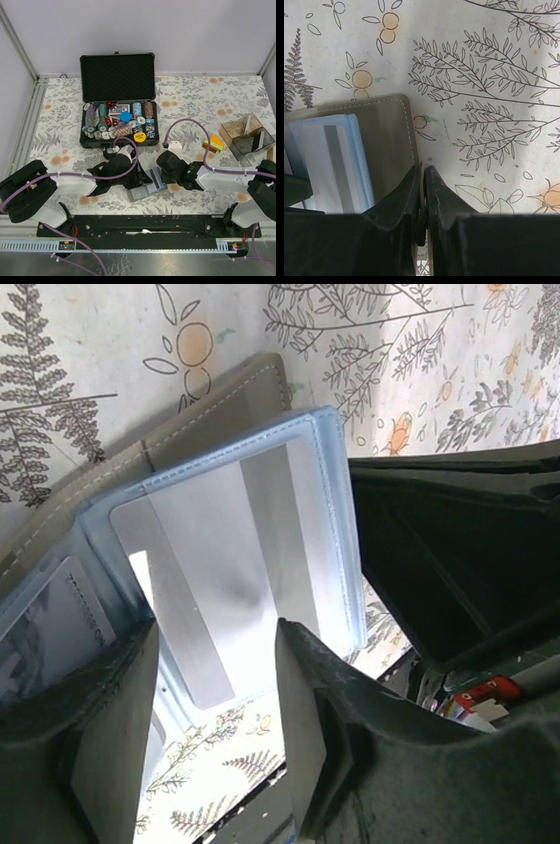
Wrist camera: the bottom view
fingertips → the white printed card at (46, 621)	2 in
